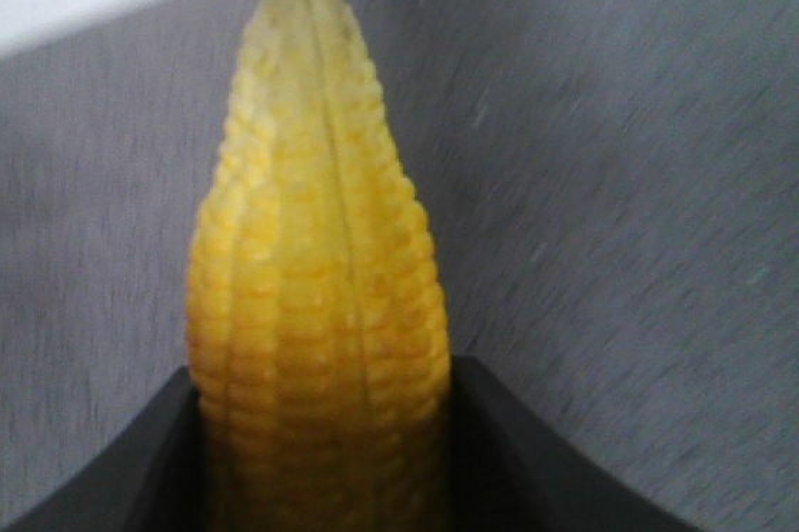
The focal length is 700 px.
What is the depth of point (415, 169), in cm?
37.9
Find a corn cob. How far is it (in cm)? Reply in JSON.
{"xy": [320, 348], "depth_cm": 9.4}
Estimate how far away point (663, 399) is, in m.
0.317
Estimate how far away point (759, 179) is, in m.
0.329
